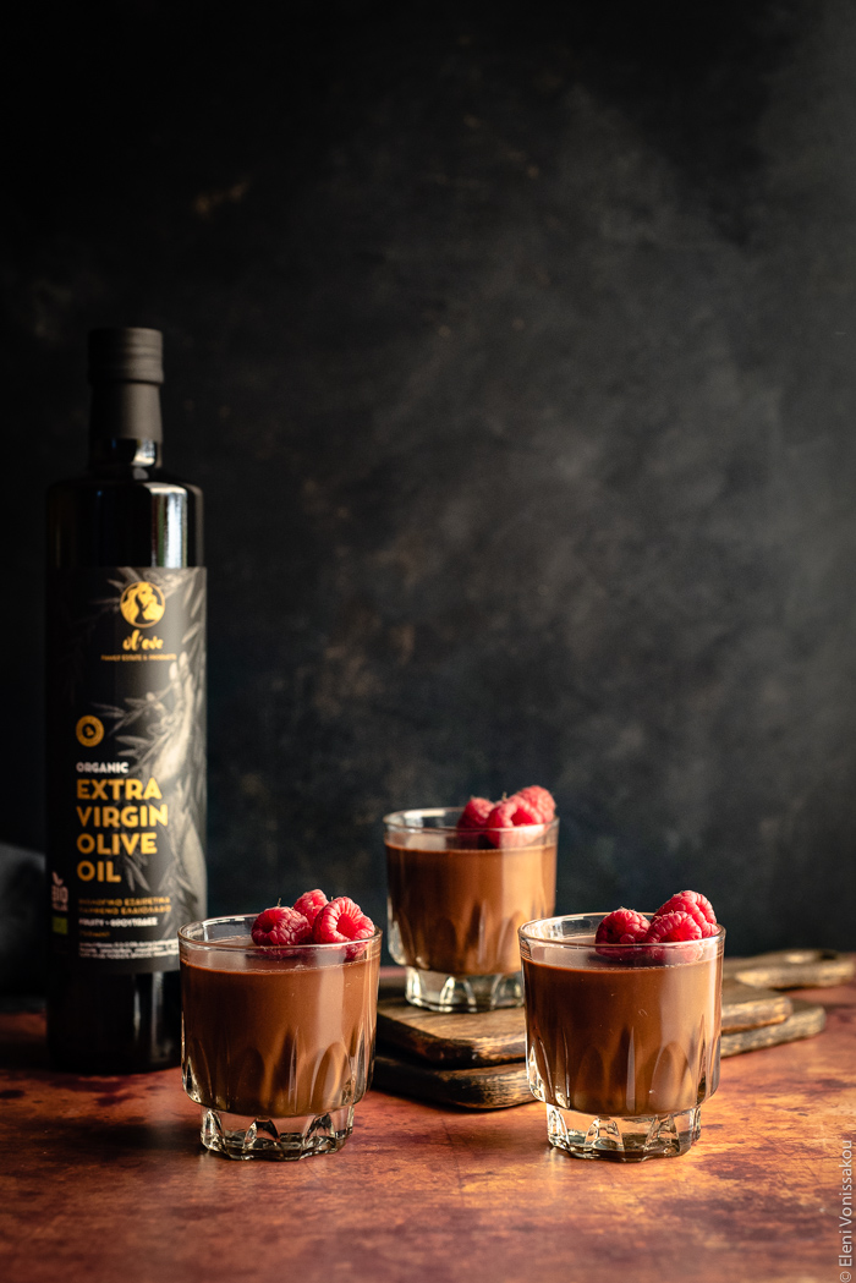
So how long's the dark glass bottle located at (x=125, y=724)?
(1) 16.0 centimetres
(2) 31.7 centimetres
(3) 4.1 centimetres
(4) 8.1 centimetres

2

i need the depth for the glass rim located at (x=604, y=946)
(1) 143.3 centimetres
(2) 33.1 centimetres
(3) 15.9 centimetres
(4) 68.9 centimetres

4

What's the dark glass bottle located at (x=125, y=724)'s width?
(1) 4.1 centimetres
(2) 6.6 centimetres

2

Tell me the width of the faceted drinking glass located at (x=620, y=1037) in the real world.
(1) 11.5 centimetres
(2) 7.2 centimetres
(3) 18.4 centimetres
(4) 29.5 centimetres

2

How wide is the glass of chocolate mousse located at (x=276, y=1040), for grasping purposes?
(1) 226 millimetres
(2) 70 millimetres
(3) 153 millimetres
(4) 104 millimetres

2

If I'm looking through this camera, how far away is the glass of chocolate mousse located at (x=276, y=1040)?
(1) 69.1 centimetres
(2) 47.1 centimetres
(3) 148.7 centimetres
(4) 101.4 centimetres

1

